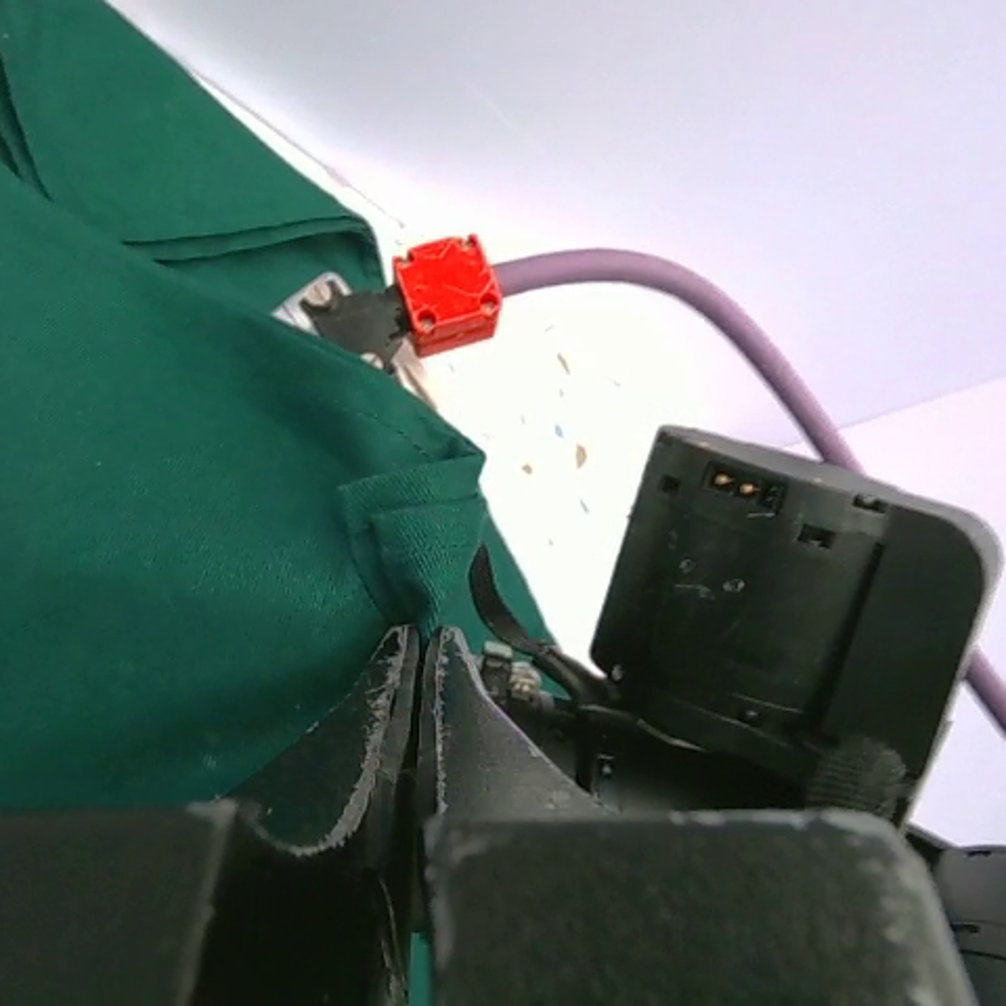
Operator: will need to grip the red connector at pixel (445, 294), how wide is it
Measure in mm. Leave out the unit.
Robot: 19
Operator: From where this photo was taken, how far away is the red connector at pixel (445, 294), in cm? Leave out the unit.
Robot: 16.0
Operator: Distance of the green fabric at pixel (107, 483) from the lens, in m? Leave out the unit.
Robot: 0.163
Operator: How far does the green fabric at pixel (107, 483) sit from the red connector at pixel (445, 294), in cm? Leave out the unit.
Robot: 7.7
